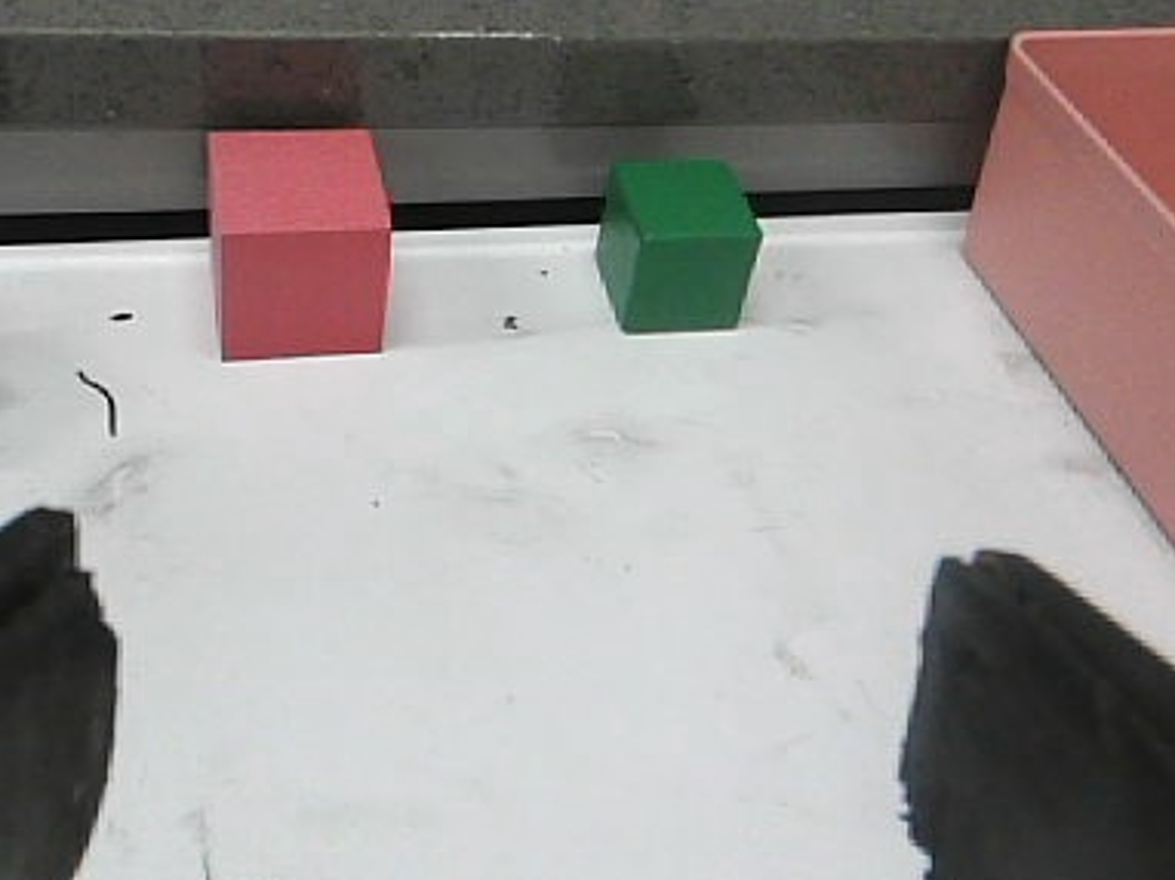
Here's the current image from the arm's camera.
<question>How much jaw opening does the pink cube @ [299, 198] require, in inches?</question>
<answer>2.4 inches</answer>
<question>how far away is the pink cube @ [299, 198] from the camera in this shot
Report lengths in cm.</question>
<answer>53.1 centimeters</answer>
